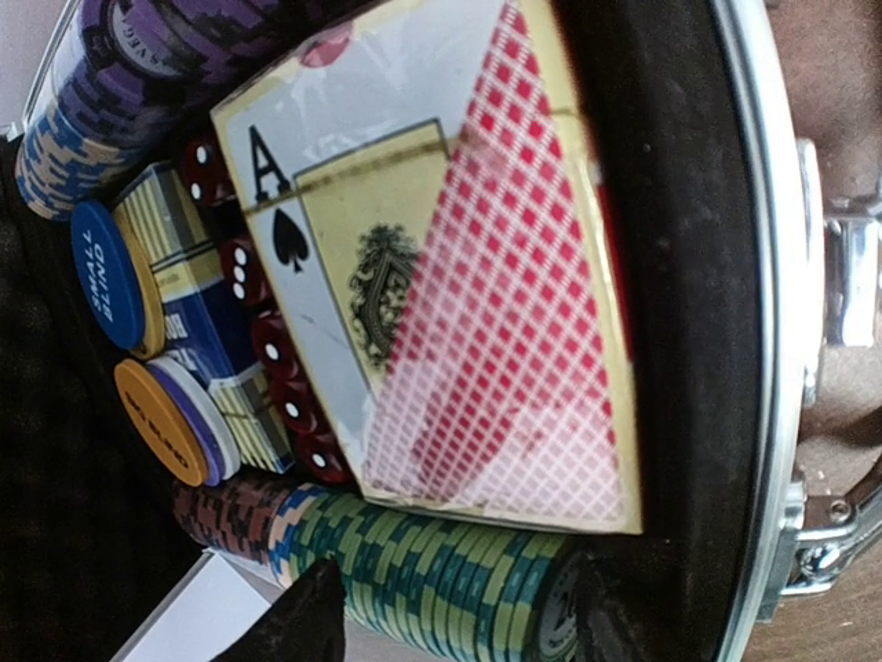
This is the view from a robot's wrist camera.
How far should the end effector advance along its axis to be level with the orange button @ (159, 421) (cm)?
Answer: Looking down the gripper's axis, the fingertips are behind the orange button @ (159, 421) by 3.9 cm.
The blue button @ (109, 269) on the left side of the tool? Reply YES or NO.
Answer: YES.
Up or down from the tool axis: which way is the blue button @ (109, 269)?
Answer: In the tool frame, the vertical direction toward the blue button @ (109, 269) is up.
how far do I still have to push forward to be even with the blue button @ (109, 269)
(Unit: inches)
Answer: Counting only the direction the gripper points, the blue button @ (109, 269) is ahead of the jaw tips by 1.6 in.
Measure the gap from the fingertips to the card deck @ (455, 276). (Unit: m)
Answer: Straight-line range from the fingertips to the card deck @ (455, 276): 0.068 m.
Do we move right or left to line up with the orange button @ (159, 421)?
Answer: In the photo, the orange button @ (159, 421) is found to the left of the gripper.
